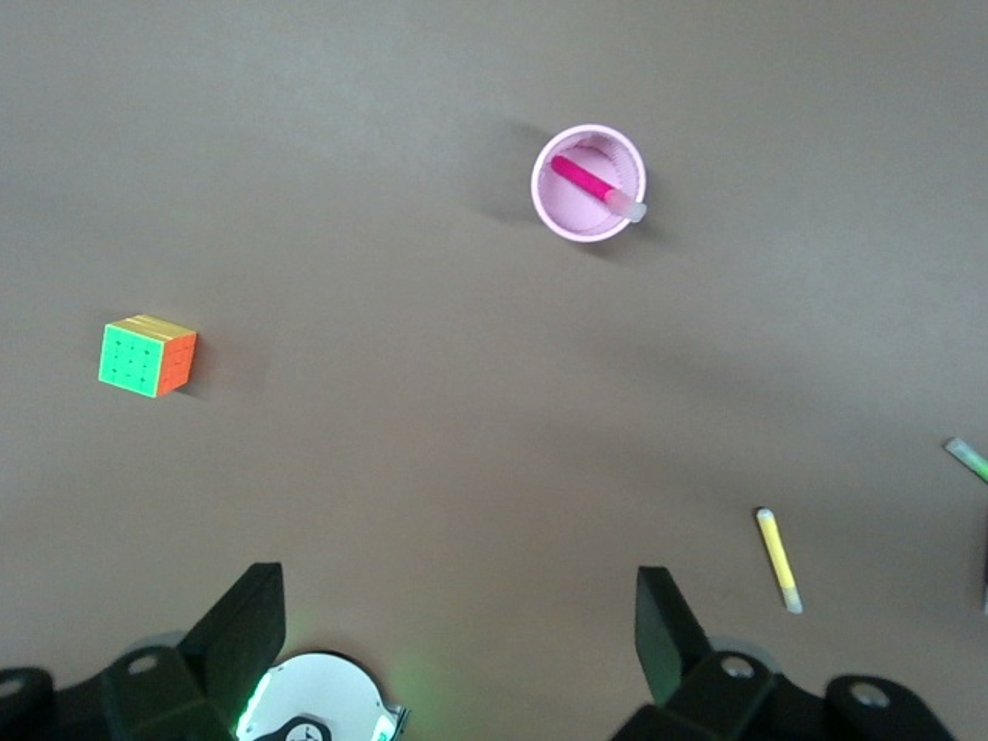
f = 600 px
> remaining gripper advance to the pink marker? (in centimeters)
approx. 33.4 cm
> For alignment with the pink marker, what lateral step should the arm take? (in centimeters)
10.1 cm to the right
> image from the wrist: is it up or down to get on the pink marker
up
